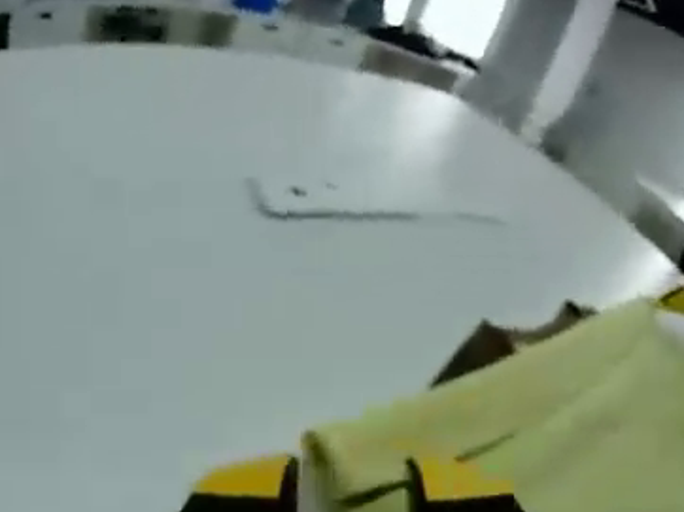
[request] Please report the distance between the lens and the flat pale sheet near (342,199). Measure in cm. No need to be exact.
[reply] 31
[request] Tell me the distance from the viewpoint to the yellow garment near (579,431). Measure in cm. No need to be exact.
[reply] 17
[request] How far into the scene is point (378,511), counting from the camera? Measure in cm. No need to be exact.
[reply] 12
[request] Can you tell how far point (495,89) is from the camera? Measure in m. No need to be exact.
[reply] 2.49
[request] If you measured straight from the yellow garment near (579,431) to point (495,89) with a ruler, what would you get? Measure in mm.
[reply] 2808
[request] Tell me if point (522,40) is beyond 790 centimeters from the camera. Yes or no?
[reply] no
